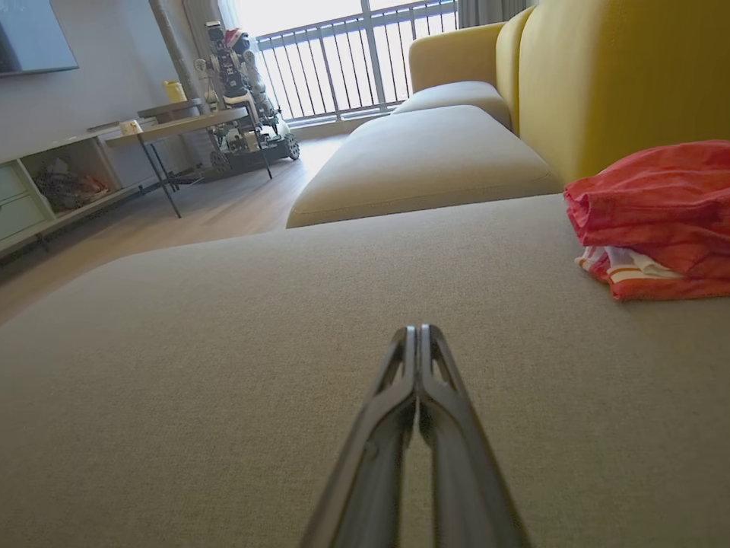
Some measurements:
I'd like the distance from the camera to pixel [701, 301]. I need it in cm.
Around 23.4 centimetres

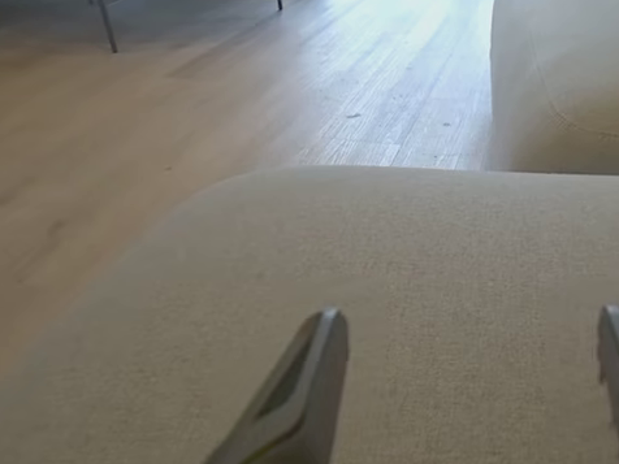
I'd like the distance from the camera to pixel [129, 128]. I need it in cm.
Around 164.0 centimetres

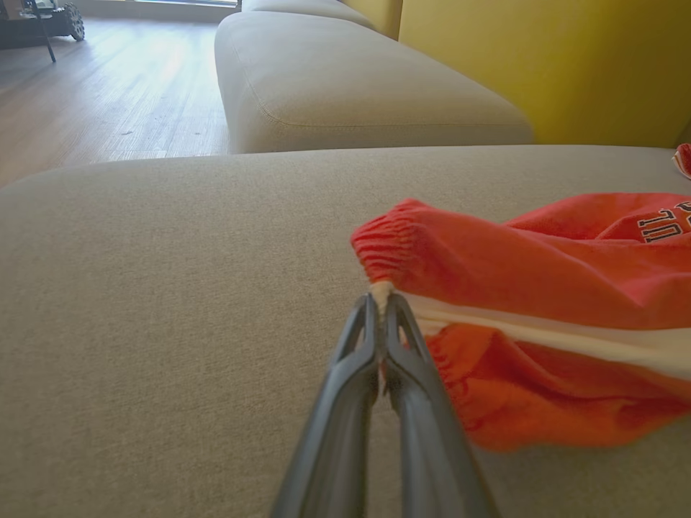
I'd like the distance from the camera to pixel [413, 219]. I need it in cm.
Around 11.1 centimetres

